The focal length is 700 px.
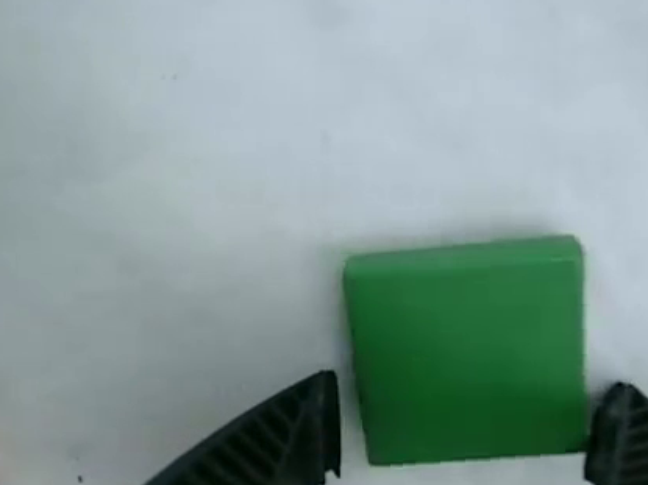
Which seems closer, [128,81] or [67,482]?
[128,81]

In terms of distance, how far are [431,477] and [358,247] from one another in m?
0.05

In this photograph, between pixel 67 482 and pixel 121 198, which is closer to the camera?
pixel 121 198

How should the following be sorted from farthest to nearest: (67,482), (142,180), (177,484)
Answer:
(67,482) > (142,180) > (177,484)

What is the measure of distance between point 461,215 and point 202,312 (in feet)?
0.15

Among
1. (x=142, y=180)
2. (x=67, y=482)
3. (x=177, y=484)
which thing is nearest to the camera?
(x=177, y=484)

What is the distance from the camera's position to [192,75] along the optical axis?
0.11 meters

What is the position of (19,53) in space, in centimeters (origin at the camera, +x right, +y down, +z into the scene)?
(-4.5, -2.8, 11.1)

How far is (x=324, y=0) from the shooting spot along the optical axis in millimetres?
103

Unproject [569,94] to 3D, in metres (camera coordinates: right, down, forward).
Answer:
(0.036, -0.022, 0.102)

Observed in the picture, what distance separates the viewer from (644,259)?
0.354 ft

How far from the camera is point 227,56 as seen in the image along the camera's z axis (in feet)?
0.35

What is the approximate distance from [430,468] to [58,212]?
0.08 m

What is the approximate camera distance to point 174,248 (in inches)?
4.66

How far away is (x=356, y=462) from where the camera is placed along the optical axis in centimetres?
12.7

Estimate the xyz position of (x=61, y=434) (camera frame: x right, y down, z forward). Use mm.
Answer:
(-48, 36, 133)

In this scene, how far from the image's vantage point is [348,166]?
11.0 cm

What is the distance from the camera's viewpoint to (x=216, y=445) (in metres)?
0.10

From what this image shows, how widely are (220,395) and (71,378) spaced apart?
27mm

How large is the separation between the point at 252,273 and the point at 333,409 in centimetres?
2.6

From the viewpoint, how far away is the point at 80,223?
119 mm

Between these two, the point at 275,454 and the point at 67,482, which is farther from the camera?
the point at 67,482
